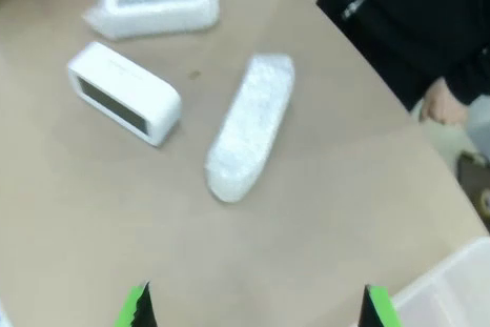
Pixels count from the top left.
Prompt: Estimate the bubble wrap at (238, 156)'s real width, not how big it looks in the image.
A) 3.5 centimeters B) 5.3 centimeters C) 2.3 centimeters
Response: B)

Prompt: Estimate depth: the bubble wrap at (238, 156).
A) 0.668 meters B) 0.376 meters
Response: B)

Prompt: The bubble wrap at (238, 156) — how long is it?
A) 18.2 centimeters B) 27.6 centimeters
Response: A)

